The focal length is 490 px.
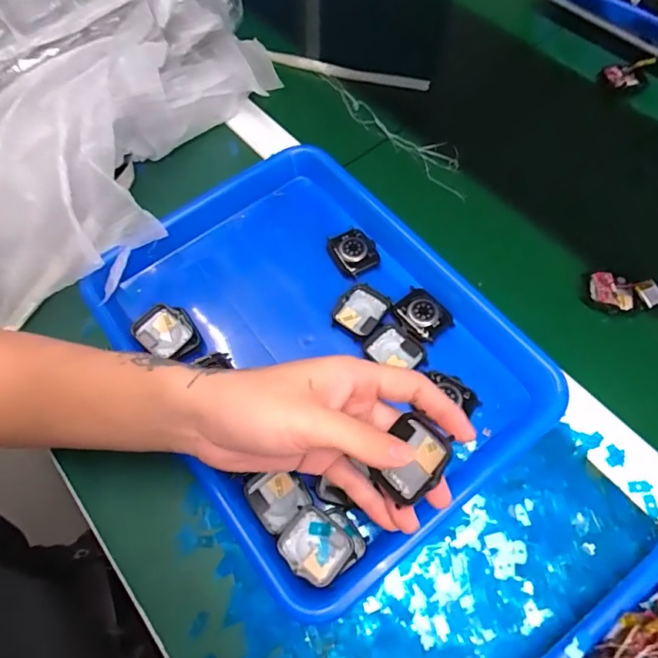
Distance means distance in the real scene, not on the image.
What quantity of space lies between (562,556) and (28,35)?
569 mm

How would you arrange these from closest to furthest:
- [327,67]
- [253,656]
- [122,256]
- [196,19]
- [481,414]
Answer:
1. [253,656]
2. [481,414]
3. [122,256]
4. [196,19]
5. [327,67]

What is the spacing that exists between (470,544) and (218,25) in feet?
1.668

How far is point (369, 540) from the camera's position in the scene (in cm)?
32.7

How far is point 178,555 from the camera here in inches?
13.35

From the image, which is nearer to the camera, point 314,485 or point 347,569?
point 347,569

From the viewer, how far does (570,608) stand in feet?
1.023

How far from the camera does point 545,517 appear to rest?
0.337 m

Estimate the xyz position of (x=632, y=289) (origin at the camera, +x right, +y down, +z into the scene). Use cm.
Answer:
(25.5, -3.3, 41.1)

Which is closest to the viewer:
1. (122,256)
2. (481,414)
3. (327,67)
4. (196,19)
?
(481,414)

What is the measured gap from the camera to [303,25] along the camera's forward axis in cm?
91.0

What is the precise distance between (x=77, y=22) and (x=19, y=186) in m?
0.144

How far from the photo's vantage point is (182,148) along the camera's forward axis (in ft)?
1.649

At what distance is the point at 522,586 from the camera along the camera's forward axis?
1.046 ft

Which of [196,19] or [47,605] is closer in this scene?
[47,605]

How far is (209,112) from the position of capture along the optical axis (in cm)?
50.3

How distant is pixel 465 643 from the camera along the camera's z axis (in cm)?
30.6

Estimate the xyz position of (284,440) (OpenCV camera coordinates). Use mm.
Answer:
(-22, 55, 243)

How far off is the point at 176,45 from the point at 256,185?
0.503 ft

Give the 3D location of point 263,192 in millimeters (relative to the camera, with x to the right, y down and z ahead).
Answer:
(-62, -130, 466)

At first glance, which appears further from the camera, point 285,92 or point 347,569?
point 285,92

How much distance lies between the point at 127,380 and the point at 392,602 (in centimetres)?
21.7

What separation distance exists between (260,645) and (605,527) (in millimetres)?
242
